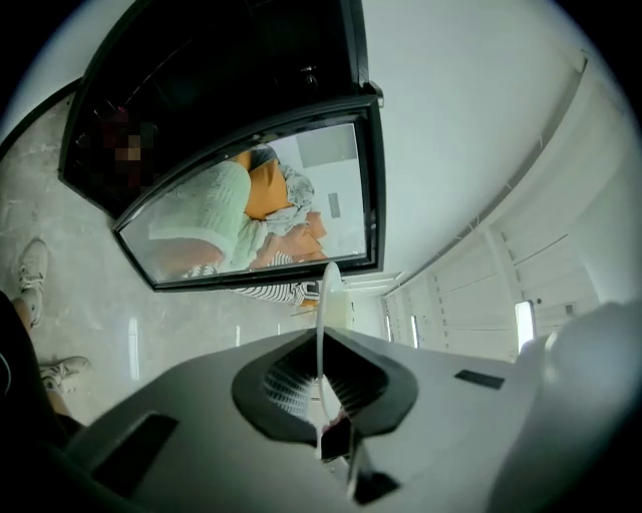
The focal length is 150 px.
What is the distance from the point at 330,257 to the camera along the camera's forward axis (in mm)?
386

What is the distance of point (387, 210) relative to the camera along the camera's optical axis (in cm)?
123.3

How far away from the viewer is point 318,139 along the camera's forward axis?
0.767 feet

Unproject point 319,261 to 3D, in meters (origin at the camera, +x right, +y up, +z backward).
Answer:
(-0.001, -0.014, -0.382)

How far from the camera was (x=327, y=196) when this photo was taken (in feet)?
0.990

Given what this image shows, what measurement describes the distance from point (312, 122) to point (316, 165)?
0.079 m

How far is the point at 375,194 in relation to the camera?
0.267 meters

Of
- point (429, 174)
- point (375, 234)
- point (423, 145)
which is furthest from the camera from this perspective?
point (429, 174)

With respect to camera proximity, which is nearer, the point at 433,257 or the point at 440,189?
the point at 440,189

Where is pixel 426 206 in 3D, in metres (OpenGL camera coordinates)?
(0.979, 0.448, -1.181)

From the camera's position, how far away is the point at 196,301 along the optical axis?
750 millimetres

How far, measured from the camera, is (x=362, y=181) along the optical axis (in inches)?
10.58

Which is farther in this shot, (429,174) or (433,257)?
(433,257)

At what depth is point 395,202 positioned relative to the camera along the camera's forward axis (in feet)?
3.750

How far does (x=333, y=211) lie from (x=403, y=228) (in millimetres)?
1498

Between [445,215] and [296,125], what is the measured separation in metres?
1.762

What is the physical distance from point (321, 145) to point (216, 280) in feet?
1.523

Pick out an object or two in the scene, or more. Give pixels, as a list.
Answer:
- plate (323, 321)
- open door (251, 200)
